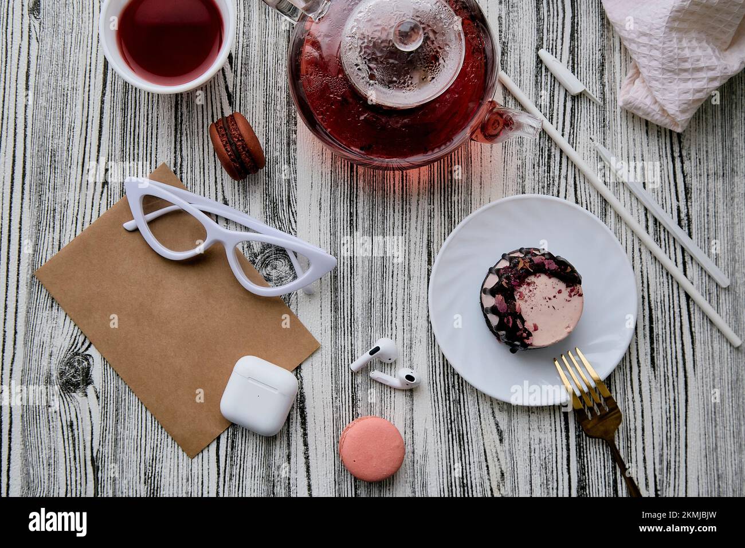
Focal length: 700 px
- spatial distance the white round plate near 557,239 to the gold fork near 595,409: 12 cm
- the gold fork depth estimate: 48 cm
- the kraft paper envelope distance from viewpoint: 48 cm
- the dessert cake depth: 45 cm
